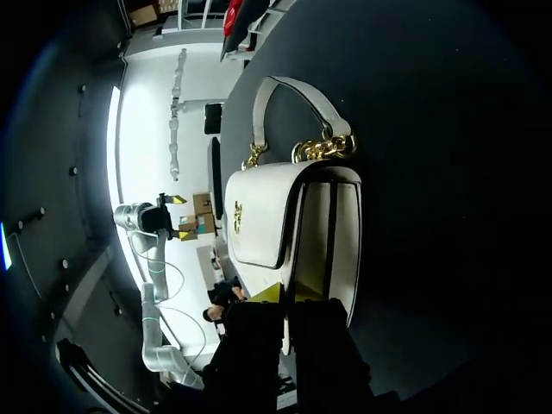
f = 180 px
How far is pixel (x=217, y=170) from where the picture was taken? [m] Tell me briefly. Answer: 1.36 m or so.
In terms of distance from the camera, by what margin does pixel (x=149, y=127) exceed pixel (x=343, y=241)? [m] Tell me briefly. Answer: 1.93 m more distance.
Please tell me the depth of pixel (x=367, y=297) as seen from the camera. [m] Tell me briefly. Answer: Its depth is about 0.11 m.
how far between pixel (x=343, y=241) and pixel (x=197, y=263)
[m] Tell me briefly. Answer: Estimated: 3.51 m.
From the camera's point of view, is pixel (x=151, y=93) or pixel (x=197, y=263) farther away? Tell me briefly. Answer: The more distant is pixel (x=197, y=263).
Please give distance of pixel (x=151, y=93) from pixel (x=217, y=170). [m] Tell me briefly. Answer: Close to 2.39 m.
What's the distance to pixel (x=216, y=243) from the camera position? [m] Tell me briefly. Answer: That's 2.77 m.
